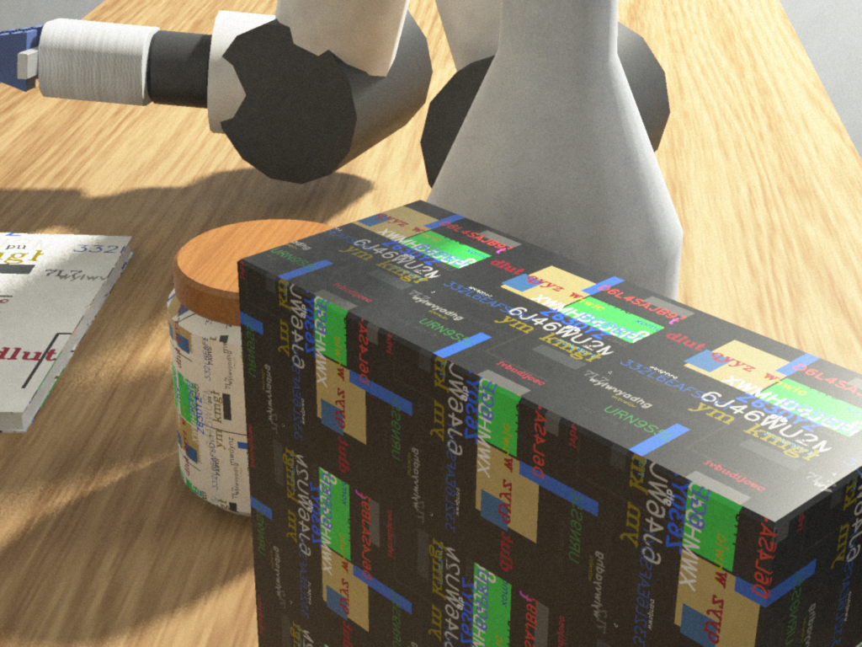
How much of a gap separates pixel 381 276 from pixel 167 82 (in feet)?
2.018

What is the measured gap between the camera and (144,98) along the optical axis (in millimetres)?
902

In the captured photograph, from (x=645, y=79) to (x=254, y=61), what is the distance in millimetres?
250

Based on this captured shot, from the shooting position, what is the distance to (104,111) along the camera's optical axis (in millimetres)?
1109

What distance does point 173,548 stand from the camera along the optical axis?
0.591m

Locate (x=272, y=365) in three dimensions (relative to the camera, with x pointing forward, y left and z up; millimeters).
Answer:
(333, 37, -10)

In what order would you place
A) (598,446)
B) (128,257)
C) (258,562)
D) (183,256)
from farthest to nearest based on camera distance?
1. (128,257)
2. (183,256)
3. (258,562)
4. (598,446)

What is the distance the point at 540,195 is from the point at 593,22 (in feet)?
0.153

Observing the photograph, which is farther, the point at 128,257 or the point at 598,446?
the point at 128,257

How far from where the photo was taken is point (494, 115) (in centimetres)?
38.5

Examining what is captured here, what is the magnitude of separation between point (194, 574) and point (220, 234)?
0.144m

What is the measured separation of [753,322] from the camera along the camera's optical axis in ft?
2.576

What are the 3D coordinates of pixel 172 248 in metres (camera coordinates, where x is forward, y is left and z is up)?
(0.871, 0.156, 0.045)

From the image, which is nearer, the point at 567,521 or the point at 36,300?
the point at 567,521

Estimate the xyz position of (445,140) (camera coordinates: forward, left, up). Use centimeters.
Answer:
(73.3, -0.7, 9.3)

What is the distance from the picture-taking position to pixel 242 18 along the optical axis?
35.47 inches

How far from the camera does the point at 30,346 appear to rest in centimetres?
72.8

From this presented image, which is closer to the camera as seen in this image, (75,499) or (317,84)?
(75,499)

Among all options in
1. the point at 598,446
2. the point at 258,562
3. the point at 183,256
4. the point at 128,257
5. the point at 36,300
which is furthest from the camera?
the point at 128,257

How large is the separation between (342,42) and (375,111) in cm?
5.5

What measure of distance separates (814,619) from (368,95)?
0.653 meters

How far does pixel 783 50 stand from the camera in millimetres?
1281

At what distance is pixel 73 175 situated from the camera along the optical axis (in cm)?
98.2
